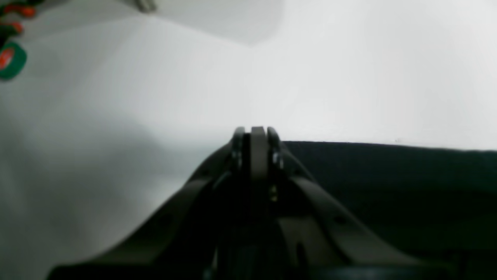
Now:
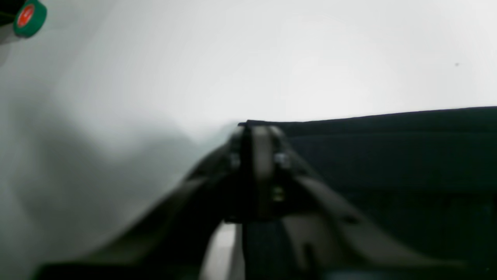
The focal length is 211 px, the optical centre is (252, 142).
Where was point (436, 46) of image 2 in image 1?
[377, 119]
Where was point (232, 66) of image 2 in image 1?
[207, 124]
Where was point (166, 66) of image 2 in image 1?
[143, 119]
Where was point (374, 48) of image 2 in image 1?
[330, 117]
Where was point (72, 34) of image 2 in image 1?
[45, 79]
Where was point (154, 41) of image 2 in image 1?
[133, 95]
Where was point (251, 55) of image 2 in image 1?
[225, 115]
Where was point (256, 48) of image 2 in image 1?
[230, 110]
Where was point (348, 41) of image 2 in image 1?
[308, 110]
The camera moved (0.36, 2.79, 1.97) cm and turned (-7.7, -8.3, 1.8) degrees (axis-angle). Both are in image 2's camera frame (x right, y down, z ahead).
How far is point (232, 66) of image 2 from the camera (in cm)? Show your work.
Same point in image 1: (207, 124)
Lens distortion: small
Corrected for the turn = (207, 124) rotated by (7.7, 8.3, -1.8) degrees = (237, 97)
Parallax in y = 97 - 66 = 31 px
Pixels from centre = 97 - 142 = -45 px
Depth = (focal length × move down - pixels from centre × move ahead) / parallax = (211 × 2.79 - (-45) × 1.97) / 31 = (588.69 - (-88.65)) / 31 = 677.34 / 31 = 21.8 cm
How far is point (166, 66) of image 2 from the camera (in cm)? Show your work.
Same point in image 1: (143, 119)
Lens distortion: small
Corrected for the turn = (143, 119) rotated by (7.7, 8.3, -1.8) degrees = (176, 95)
Parallax in y = 95 - 66 = 29 px
Pixels from centre = 95 - 142 = -47 px
Depth = (focal length × move down - pixels from centre × move ahead) / parallax = (211 × 2.79 - (-47) × 1.97) / 29 = (588.69 - (-92.59)) / 29 = 681.28 / 29 = 23.5 cm
